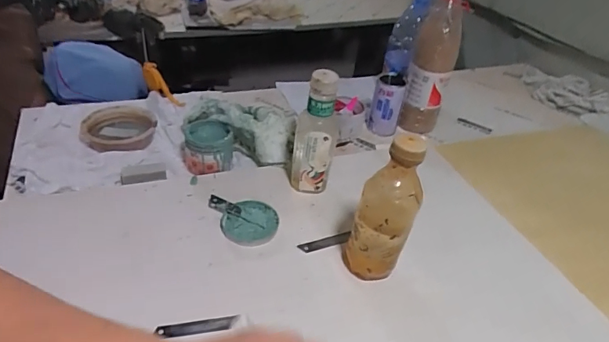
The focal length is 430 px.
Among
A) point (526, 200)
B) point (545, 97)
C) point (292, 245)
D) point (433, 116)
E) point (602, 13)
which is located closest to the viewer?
point (292, 245)

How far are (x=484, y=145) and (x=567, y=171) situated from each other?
0.16m

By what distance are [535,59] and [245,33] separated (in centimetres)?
95.5

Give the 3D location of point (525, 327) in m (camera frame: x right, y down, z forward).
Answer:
(0.282, 0.200, 0.545)

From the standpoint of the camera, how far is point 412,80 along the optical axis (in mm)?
875

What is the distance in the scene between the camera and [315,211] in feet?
2.24

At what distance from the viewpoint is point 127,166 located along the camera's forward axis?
2.415 ft

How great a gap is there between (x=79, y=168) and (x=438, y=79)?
0.68 m

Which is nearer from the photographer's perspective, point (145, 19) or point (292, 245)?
point (292, 245)

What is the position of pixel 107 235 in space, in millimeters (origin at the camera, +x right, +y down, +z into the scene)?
(-289, 95, 626)

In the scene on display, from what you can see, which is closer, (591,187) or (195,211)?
(195,211)

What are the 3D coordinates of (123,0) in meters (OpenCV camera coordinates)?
(-0.607, -0.572, 1.427)

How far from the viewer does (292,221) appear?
0.65 metres

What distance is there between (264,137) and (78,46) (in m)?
0.67

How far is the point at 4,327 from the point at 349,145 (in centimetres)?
70.3

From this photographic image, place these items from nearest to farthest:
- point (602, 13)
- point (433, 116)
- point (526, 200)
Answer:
point (526, 200) < point (433, 116) < point (602, 13)

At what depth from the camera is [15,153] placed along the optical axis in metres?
0.74

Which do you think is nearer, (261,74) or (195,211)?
(195,211)

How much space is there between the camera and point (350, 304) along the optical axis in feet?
1.75

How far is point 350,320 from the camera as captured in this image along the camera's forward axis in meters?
0.51

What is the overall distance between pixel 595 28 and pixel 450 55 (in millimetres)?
766

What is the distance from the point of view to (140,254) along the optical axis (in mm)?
600

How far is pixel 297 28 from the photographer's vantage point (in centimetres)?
147.3
